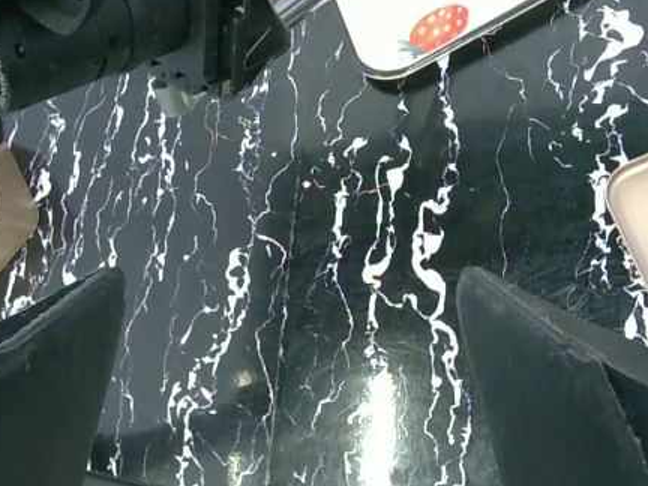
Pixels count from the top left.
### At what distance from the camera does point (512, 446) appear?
0.118 metres

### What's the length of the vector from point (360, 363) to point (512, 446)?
0.327 metres

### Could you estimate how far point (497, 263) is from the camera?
0.412 metres

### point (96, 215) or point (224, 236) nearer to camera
point (224, 236)

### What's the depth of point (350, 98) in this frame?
0.503 metres

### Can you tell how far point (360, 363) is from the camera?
0.441 metres

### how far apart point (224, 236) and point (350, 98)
0.166 metres

